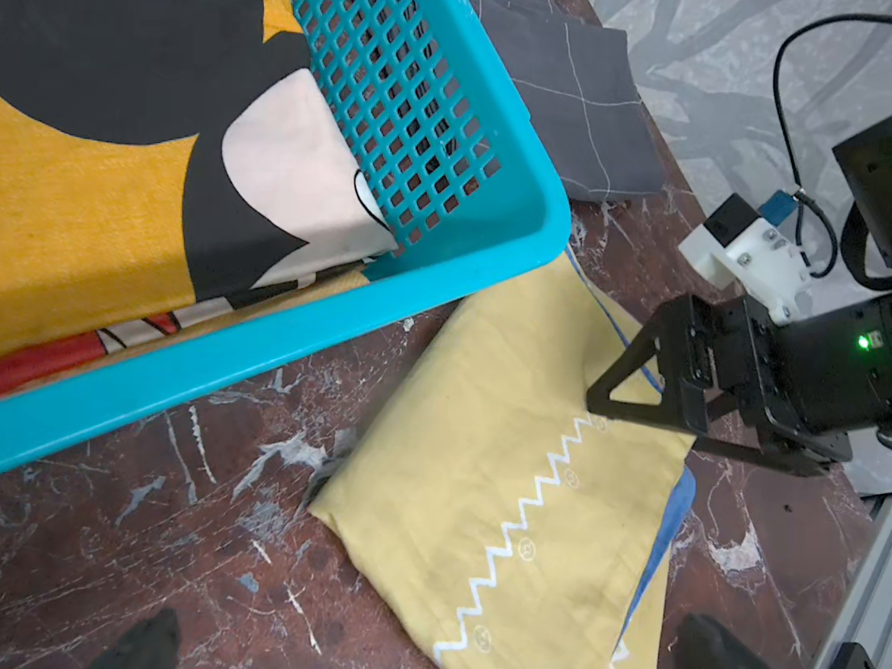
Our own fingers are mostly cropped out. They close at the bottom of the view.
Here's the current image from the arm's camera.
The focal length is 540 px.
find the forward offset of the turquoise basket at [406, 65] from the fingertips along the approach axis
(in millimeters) 234mm
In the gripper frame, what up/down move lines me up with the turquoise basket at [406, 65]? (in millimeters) up: 78mm
